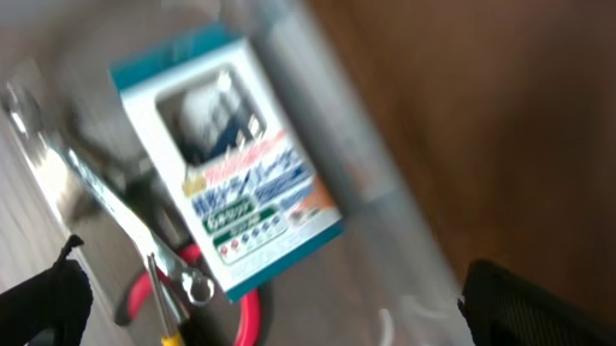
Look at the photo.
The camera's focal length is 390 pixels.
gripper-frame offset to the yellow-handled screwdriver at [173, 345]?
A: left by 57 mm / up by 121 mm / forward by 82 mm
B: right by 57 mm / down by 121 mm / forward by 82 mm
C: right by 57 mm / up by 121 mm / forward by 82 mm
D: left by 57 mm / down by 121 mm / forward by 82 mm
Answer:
D
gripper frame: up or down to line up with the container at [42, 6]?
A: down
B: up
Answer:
B
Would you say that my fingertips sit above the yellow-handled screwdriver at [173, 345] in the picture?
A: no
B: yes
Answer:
B
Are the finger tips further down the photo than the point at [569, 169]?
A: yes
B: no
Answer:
A
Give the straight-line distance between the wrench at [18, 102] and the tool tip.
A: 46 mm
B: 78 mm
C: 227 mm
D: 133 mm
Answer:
C
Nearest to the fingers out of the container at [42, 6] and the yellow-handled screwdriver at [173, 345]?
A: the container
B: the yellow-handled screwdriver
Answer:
B
